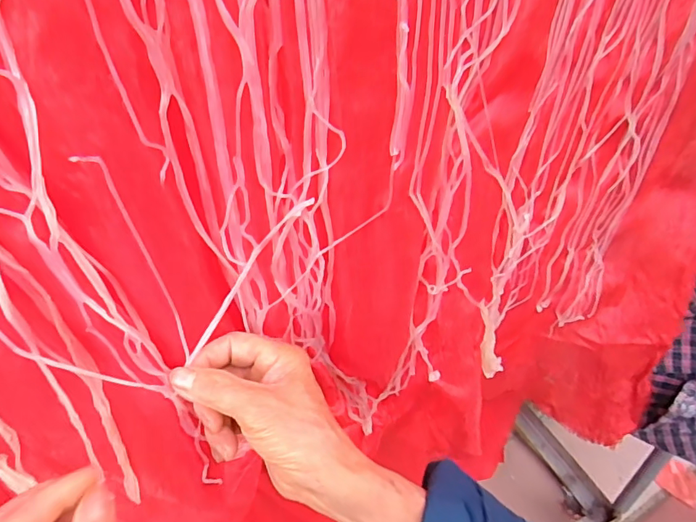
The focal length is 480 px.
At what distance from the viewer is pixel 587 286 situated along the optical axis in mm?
466

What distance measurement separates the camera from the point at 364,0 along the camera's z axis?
0.22 meters

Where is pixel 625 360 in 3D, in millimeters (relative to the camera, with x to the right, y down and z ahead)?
(290, 104, 505)

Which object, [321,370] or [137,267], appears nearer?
[137,267]

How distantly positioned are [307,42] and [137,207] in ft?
0.38

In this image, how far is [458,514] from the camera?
0.935ft

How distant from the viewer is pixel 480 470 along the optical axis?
1010 mm

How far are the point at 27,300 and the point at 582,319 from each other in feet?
1.53

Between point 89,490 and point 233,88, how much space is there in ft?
0.67

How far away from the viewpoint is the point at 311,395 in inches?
11.15

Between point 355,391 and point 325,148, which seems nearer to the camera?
point 325,148

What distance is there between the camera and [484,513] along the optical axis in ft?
0.96

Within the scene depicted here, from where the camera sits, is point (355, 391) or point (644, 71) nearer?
point (644, 71)

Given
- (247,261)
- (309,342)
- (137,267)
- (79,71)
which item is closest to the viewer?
(79,71)

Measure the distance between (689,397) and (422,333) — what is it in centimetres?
32.0

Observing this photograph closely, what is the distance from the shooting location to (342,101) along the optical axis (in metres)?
0.25

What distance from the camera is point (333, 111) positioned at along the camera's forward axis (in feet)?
0.84

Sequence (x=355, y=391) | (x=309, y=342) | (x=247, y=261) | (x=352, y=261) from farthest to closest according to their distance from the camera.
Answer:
(x=355, y=391), (x=309, y=342), (x=352, y=261), (x=247, y=261)

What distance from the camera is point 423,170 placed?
0.973ft

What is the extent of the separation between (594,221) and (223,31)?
35.1 cm

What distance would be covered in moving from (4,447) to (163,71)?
25.0 cm

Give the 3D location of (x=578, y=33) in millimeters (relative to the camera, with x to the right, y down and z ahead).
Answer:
(142, -141, 297)

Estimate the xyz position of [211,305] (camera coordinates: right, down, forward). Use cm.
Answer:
(-8.5, 2.8, 29.3)
